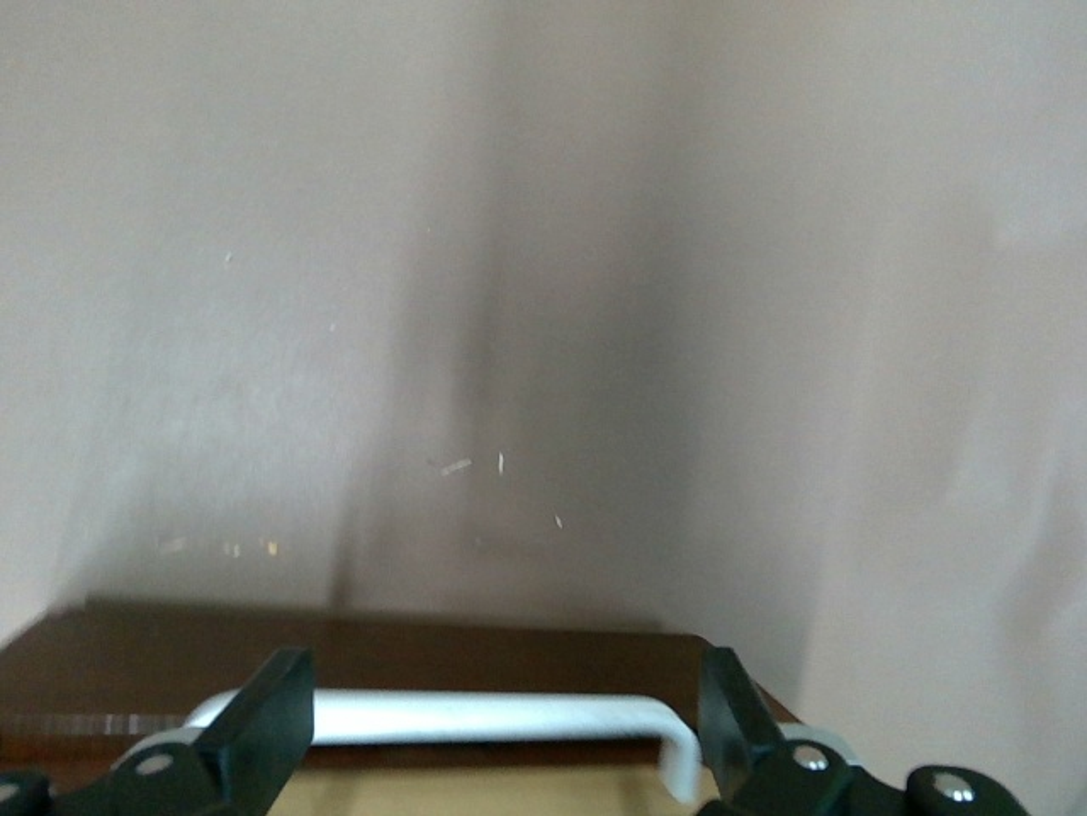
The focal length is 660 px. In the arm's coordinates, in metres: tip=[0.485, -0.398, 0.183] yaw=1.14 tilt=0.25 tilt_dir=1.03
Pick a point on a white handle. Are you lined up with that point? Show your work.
White handle: pixel (349, 718)
Where the gripper would land: (440, 493)
Error right in the image: about -0.041 m
Error up in the image: about -0.030 m
Image right, in the arm's axes = (cos(yaw), sin(yaw)) = (cos(1.14), sin(1.14)) = (0.418, 0.909)
Image up, in the arm's axes = (-sin(yaw), cos(yaw)) = (-0.909, 0.418)
Move = error right * image right + error up * image up = -0.041 * (0.418, 0.909) + (-0.030) * (-0.909, 0.418) = (0.010, -0.050) m
Target = tip + move = (0.485, -0.398) + (0.010, -0.050) = (0.495, -0.448) m
Length of the move = sqrt(0.010^2 + (-0.050)^2) = 0.051 m
Lined up (within 0.02 m)? 0.051 >= 0.02, so no
